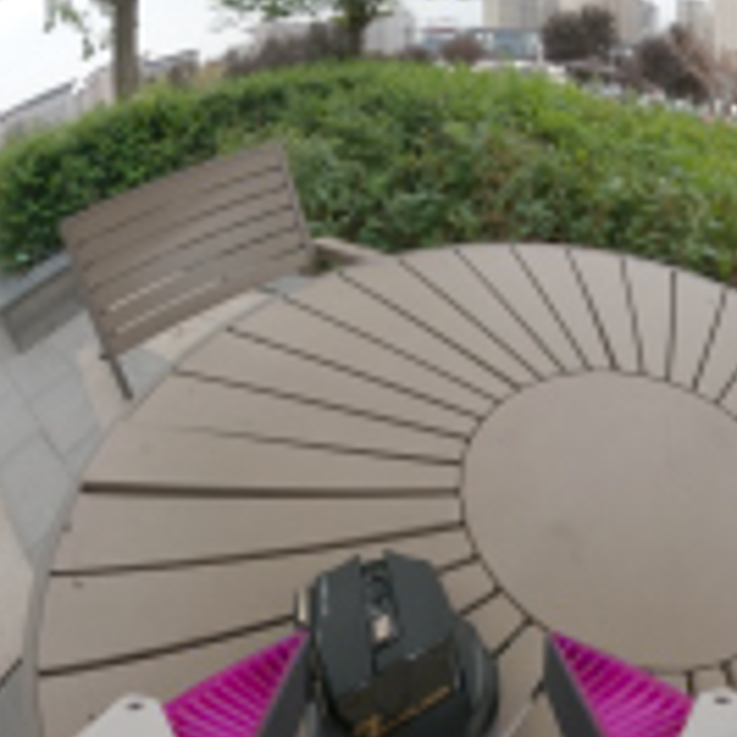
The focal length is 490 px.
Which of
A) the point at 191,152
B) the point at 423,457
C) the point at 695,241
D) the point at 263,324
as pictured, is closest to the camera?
the point at 423,457

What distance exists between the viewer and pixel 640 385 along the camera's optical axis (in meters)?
0.348

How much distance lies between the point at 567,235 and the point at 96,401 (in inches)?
65.70

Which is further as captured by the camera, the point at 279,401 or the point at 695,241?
the point at 695,241

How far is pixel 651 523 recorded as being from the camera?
0.240 m

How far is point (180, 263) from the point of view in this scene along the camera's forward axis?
0.879 metres

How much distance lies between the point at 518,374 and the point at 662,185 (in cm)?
146.3

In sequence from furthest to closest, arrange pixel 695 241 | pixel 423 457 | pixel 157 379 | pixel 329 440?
pixel 695 241, pixel 157 379, pixel 329 440, pixel 423 457

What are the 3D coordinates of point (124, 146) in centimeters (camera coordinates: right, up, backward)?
(-161.2, 151.1, -259.4)

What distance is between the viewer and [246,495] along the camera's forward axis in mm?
296

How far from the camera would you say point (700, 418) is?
30.9 centimetres

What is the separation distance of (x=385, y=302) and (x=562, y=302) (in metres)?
0.179

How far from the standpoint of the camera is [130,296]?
839mm

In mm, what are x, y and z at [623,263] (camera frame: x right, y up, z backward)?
(318, 149, -554)

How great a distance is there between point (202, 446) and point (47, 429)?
73.19 inches

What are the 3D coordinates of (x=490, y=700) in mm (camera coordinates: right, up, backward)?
(45, -128, -152)

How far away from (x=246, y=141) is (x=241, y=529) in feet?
9.018

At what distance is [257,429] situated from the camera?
34.4 cm

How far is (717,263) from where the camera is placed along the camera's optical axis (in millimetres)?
1262

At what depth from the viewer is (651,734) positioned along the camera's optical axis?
68mm

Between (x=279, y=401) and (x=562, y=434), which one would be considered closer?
(x=562, y=434)

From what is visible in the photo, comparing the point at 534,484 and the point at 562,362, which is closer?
the point at 534,484

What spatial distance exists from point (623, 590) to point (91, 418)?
1962 millimetres
